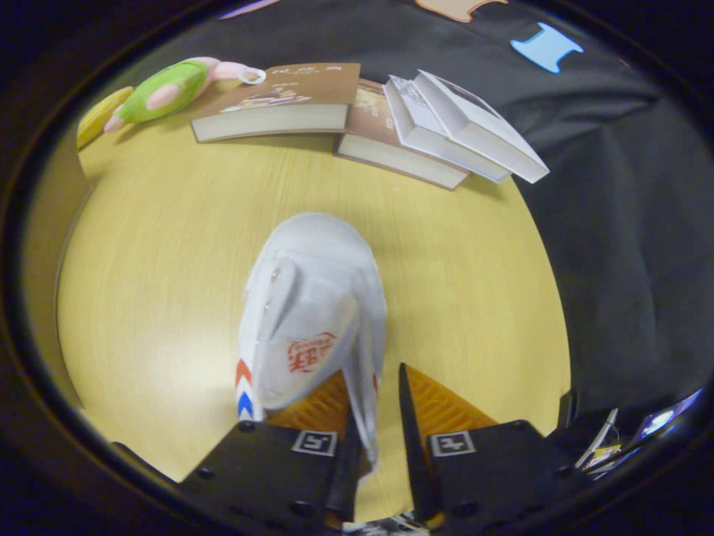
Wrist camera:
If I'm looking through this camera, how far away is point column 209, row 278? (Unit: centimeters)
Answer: Close to 16.5 centimeters.
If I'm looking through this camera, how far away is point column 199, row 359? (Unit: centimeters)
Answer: Close to 14.0 centimeters.
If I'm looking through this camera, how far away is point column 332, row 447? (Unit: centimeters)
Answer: Close to 5.8 centimeters.
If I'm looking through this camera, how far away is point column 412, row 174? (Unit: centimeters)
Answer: Close to 27.5 centimeters.
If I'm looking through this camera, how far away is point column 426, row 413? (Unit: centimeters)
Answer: Close to 8.5 centimeters.
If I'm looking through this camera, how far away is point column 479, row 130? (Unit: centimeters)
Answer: Close to 20.1 centimeters.
